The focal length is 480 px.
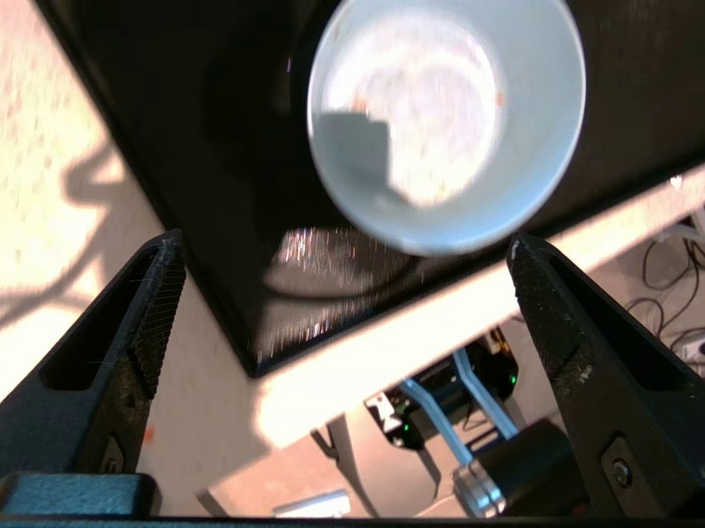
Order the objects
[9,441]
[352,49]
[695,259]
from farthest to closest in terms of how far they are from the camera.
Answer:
[695,259], [352,49], [9,441]

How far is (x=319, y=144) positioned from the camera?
0.216 meters

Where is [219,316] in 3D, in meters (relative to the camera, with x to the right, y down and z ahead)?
(-0.067, 0.026, 0.234)

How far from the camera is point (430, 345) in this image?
0.878 ft

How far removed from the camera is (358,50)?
0.691 ft

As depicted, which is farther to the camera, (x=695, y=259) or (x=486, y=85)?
(x=695, y=259)

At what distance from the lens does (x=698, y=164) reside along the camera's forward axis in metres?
0.275

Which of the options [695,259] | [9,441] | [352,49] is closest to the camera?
[9,441]

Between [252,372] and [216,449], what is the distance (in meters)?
0.051

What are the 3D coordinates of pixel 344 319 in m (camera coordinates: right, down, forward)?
(-0.005, 0.029, 0.251)

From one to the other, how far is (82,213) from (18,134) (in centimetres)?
4.1

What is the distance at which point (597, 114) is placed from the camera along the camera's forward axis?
0.827 ft

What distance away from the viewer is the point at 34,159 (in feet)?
0.633

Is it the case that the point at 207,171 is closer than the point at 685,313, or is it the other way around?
the point at 207,171

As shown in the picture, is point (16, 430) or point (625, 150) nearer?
point (16, 430)

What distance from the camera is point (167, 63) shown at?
197mm

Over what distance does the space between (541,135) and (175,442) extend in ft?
0.780

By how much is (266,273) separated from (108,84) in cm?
10.9

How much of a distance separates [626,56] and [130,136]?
0.786 ft

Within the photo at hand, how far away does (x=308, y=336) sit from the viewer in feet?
0.816

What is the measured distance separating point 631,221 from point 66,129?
288 millimetres

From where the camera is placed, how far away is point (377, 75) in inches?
8.52

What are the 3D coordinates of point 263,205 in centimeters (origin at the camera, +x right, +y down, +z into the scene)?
(-4.3, -2.8, 22.5)
